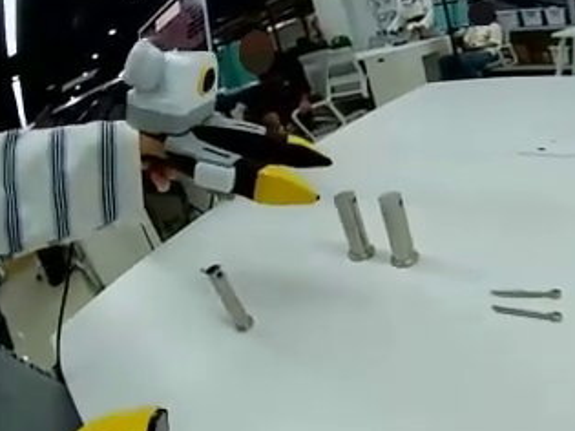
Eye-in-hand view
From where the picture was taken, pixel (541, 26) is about 374.6 centimetres away.
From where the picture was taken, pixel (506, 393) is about 17.7 centimetres away.
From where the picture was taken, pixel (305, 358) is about 27.1 centimetres away.
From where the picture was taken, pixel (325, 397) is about 23.2 centimetres away.
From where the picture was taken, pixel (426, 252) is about 33.2 centimetres away.
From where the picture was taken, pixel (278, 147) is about 35.0 centimetres away.
